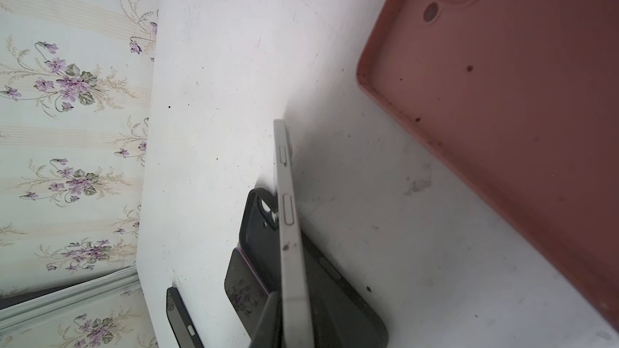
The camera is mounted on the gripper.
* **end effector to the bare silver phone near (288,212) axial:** 19mm
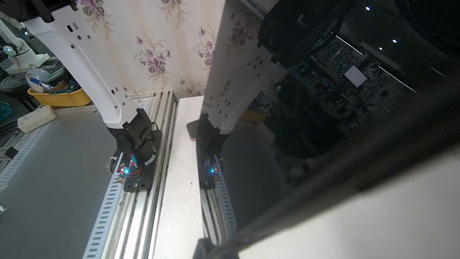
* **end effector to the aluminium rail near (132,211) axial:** 261mm
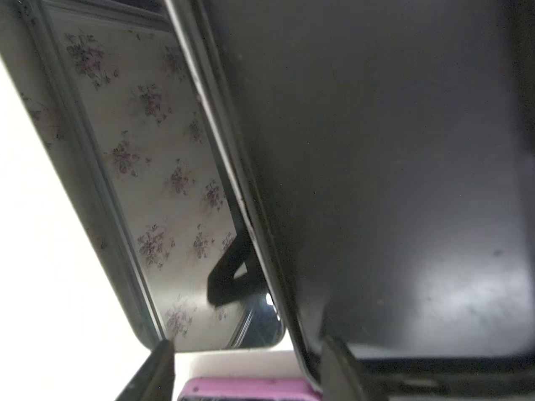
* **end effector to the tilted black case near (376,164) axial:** 12mm
